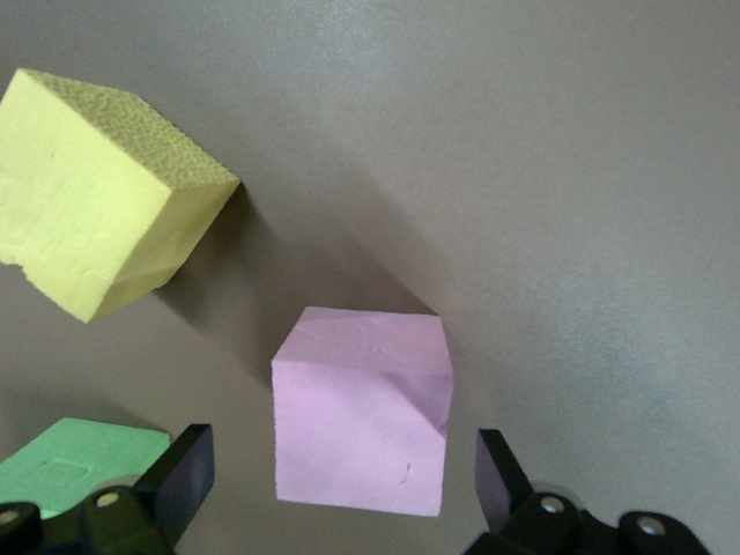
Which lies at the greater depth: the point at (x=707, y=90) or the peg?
Not in view
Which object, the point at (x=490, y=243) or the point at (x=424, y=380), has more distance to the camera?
The point at (x=490, y=243)
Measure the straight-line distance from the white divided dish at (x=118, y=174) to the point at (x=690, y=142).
White divided dish not visible
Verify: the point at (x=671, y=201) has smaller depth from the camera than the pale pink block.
No
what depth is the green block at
215 millimetres
